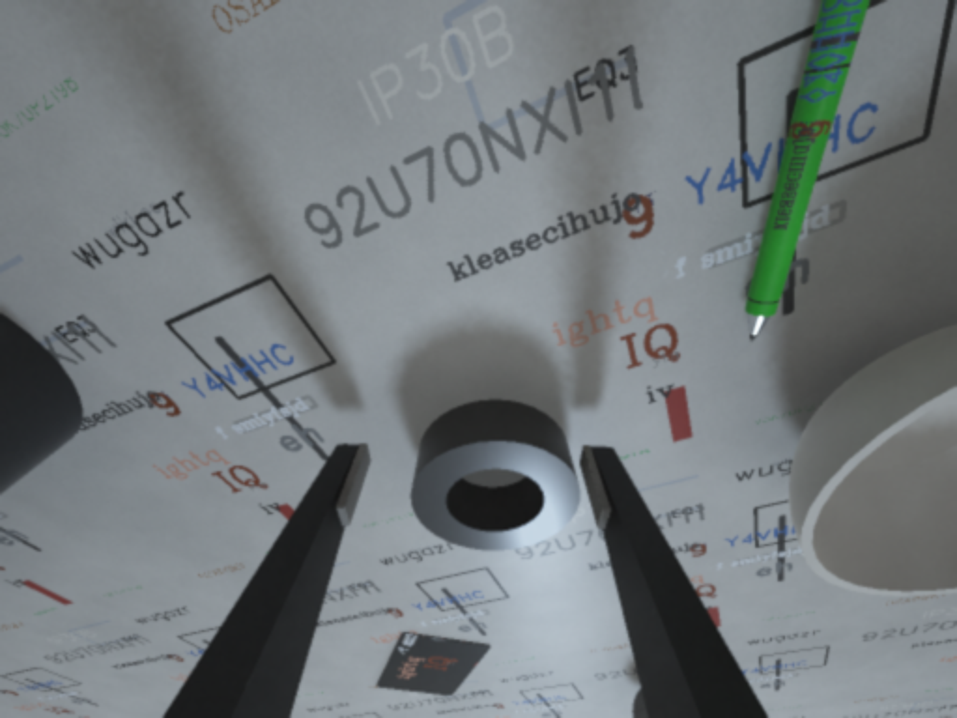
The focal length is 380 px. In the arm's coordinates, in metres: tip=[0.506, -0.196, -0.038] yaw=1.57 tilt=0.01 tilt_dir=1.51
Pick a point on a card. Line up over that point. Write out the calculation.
Card: pixel (430, 664)
Going straight down, the gripper lands at: (475, 432)
Gap right in the picture ≈ -0.028 m
Gap up in the picture ≈ -0.196 m
Picture right, in the arm's axes = (cos(yaw), sin(yaw)) = (cos(1.57), sin(1.57)) = (0.001, 1.000)
Picture up, in the arm's axes = (-sin(yaw), cos(yaw)) = (-1.000, 0.001)
Move = gap right · picture right + gap up · picture up = -0.028 · (0.001, 1.000) + (-0.196) · (-1.000, 0.001) = (0.196, -0.028) m
Target = tip + move = (0.506, -0.196) + (0.196, -0.028) = (0.702, -0.224) m
Length of the move = √(0.196² + (-0.028)²) = 0.198 m
Lined up before moving (within 0.02 m)? 0.198 ≥ 0.02, so no
